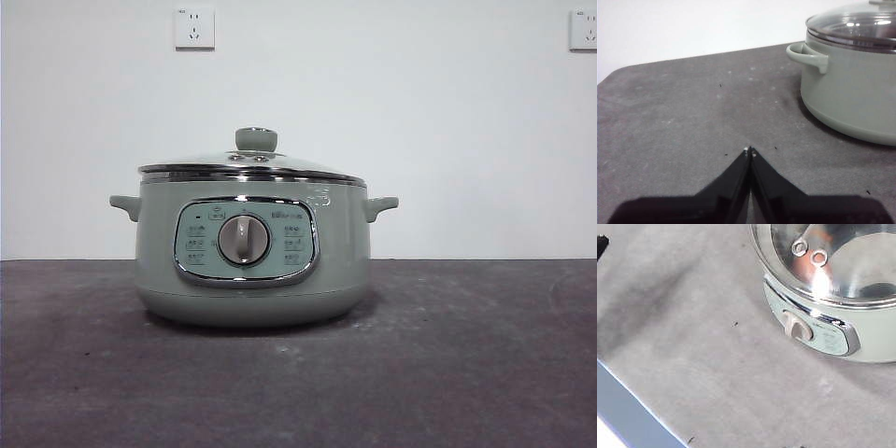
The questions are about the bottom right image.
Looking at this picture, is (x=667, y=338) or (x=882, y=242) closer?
(x=882, y=242)

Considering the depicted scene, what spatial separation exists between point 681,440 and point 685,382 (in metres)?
0.074

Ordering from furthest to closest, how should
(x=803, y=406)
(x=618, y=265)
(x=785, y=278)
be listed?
(x=618, y=265), (x=803, y=406), (x=785, y=278)

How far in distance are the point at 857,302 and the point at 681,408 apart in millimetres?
264

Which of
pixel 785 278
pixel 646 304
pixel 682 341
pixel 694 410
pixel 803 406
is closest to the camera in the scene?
pixel 785 278

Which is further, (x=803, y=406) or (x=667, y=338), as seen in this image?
(x=667, y=338)

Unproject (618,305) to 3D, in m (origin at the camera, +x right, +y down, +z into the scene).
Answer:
(-0.177, -0.041, 0.649)

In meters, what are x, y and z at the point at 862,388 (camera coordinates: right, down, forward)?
(0.130, 0.059, 0.487)

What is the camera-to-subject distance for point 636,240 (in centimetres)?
69.6

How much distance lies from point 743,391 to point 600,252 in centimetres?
22.0

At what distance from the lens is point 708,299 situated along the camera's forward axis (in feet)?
1.997

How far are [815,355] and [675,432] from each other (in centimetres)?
19.1

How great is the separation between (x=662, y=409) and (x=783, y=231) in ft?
0.840

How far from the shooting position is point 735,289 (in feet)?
1.976

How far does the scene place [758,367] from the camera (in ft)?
1.771

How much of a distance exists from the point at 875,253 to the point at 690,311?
9.91 inches

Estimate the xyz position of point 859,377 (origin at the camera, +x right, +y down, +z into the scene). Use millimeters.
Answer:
(129, 47, 493)

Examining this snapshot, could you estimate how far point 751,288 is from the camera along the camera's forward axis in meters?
0.595

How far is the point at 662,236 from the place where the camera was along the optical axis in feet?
2.244

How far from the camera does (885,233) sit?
0.533 meters

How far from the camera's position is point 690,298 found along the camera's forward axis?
619 millimetres

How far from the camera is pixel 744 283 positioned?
0.603m

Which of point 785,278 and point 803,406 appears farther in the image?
point 803,406
